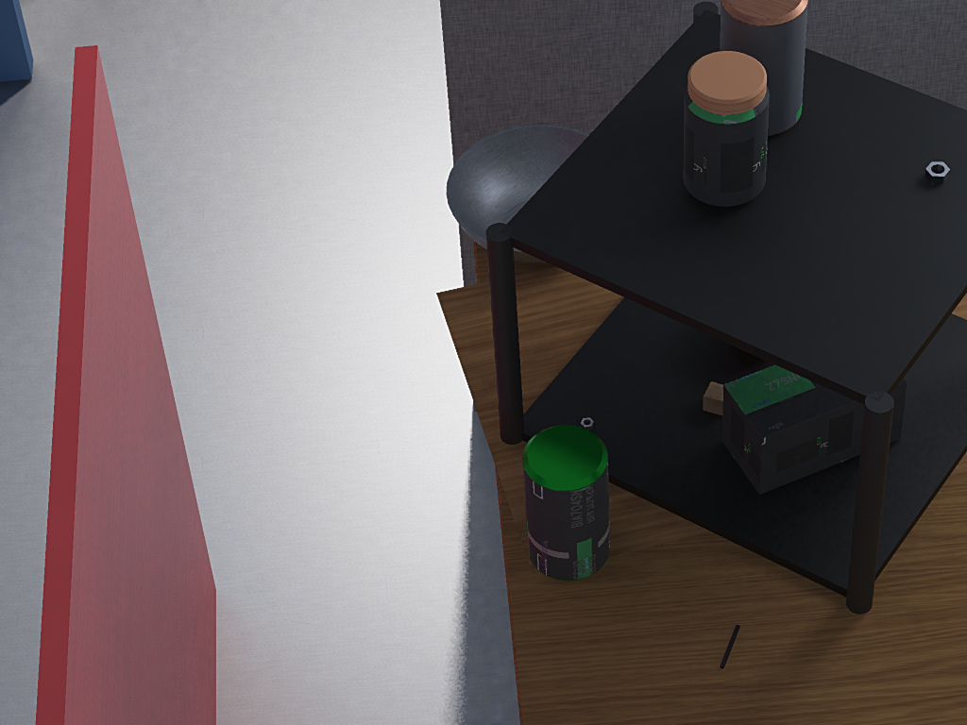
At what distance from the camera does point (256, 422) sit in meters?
2.941

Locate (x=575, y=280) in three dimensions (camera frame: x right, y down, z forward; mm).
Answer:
(82, -73, 2216)

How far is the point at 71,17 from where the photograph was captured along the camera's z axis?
345.7 centimetres

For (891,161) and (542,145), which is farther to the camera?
(542,145)

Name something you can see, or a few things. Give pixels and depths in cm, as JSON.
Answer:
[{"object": "jar", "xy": [725, 128], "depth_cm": 185.8}, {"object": "can", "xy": [772, 48], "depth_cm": 190.3}]

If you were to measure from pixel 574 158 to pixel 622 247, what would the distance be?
10.7 centimetres

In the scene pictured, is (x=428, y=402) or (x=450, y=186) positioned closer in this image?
(x=450, y=186)

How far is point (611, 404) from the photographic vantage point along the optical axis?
2103 millimetres

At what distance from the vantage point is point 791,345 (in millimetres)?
1826

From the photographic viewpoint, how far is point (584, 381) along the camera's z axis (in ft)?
6.961

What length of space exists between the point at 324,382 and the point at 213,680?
449mm

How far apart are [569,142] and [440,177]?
3.077 ft

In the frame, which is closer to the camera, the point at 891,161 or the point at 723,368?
the point at 891,161

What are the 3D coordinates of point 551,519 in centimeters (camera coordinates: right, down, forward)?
(5.3, 12.2, 193.4)

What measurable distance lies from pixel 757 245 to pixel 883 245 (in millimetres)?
95

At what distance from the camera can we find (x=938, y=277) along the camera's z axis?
186.4 centimetres

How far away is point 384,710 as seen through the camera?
2.659 m

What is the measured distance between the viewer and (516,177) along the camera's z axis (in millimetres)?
2287
